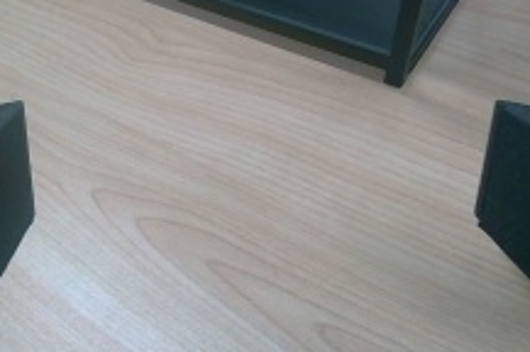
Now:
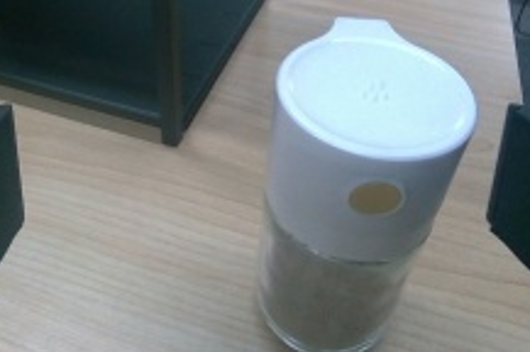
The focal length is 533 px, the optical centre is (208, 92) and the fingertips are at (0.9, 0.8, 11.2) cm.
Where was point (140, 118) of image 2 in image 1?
[363, 55]
